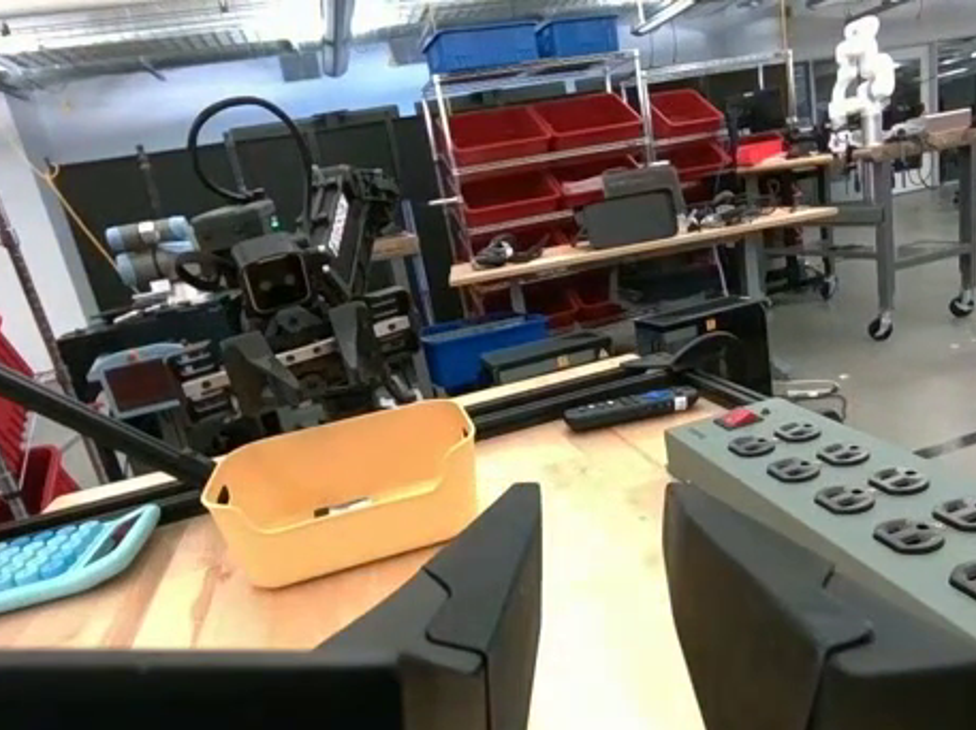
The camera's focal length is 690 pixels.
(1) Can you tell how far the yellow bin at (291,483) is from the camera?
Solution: 23.6 inches.
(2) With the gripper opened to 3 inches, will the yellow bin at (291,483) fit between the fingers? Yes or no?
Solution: No.
